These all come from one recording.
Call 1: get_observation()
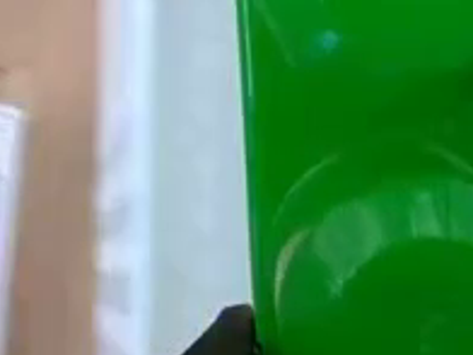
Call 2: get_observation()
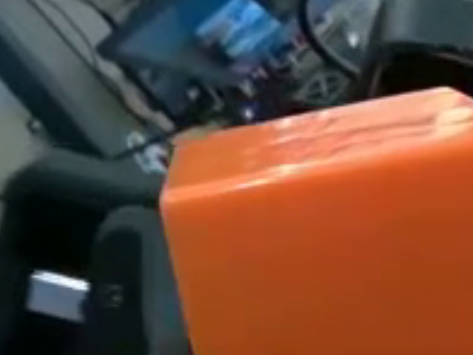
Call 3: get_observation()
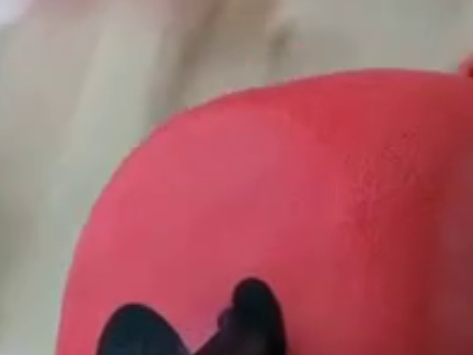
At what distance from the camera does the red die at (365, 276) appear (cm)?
The red die at (365, 276) sits about 9.1cm away.
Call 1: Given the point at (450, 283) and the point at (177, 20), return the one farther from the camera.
The point at (177, 20), by depth.
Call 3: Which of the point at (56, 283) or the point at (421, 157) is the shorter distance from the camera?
The point at (421, 157), I think.
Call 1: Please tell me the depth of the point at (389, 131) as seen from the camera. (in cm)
Somewhere near 8.3cm.
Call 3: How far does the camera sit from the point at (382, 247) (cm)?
Estimated at 9.3cm.
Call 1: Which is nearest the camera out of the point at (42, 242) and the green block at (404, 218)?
The green block at (404, 218).
